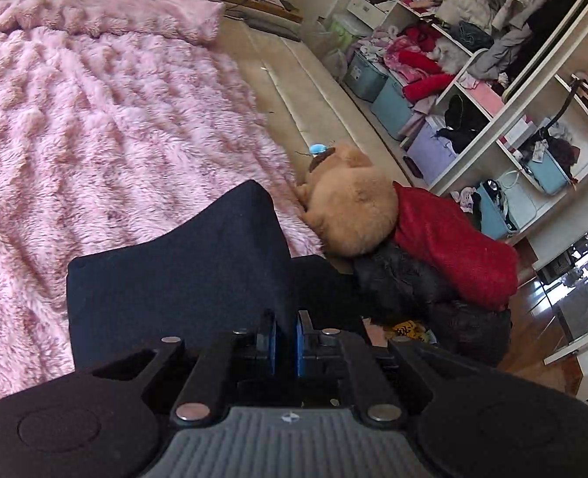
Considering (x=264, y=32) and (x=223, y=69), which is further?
(x=264, y=32)

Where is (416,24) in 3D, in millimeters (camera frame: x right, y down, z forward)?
(795, -1378, 1666)

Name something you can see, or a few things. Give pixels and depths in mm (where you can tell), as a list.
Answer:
- dark navy pants [183, 279]
- red jacket [454, 244]: 449 mm
- tan teddy bear [354, 205]: 471 mm
- pink fluffy bed cover [70, 143]: 353 mm

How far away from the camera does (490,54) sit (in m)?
1.236

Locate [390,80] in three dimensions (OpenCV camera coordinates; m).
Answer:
(0.591, -0.966, 1.765)

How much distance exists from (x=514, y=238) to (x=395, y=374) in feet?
6.881

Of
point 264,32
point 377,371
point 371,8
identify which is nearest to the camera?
point 377,371

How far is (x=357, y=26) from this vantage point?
201.2cm

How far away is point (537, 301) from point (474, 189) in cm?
120.6

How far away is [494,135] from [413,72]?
2.090 feet

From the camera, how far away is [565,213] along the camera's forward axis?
179.2cm

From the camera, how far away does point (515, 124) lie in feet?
4.066

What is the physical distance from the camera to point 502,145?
130.8 cm

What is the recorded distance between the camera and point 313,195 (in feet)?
1.752

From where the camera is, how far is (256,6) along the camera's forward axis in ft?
3.744

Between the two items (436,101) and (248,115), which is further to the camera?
(436,101)

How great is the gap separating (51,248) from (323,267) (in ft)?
0.949

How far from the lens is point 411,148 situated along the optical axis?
1748 mm
